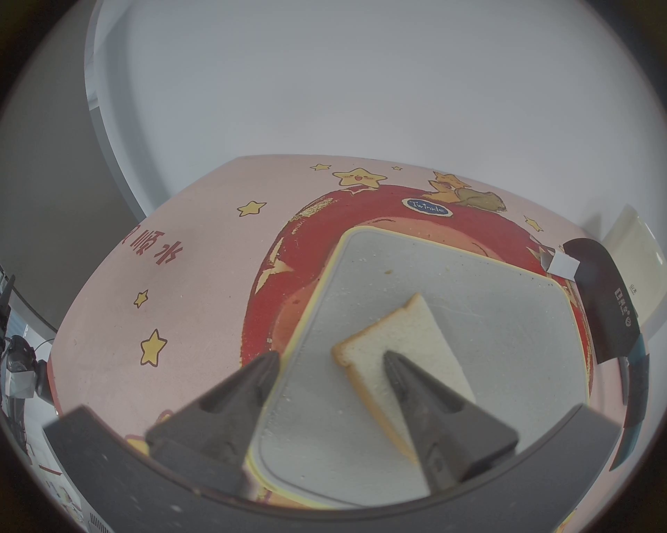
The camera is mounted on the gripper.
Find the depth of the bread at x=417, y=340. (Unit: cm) around 10.6 centimetres
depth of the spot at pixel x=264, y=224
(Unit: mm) around 185 millimetres
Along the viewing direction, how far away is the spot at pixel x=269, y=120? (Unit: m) around 0.316 metres
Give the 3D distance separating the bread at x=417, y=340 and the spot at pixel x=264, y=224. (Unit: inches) around 7.0 inches
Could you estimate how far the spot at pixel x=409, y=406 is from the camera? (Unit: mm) around 70 millimetres
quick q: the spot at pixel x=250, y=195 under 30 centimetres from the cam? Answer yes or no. yes
